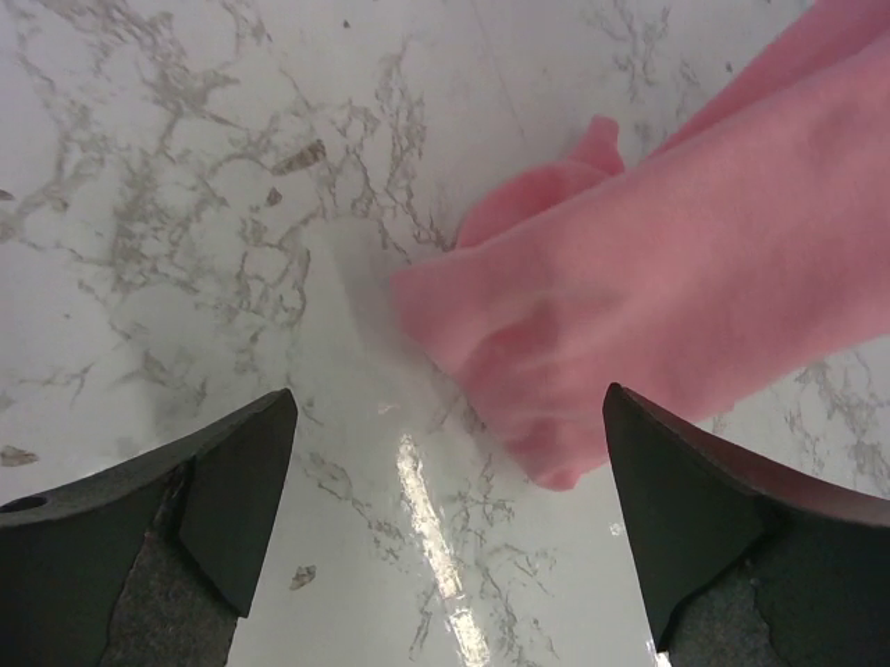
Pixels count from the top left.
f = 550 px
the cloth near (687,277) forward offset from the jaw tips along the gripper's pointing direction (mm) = 58
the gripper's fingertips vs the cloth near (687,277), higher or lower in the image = lower
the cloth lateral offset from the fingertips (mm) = 85 right
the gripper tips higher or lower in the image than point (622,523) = higher
